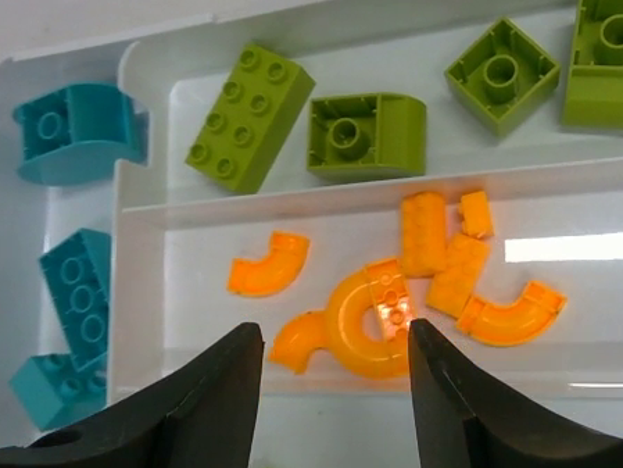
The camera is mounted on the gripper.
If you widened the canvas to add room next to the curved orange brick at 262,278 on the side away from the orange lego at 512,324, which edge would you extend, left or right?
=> left
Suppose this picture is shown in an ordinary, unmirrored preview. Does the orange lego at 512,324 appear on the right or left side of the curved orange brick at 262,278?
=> right
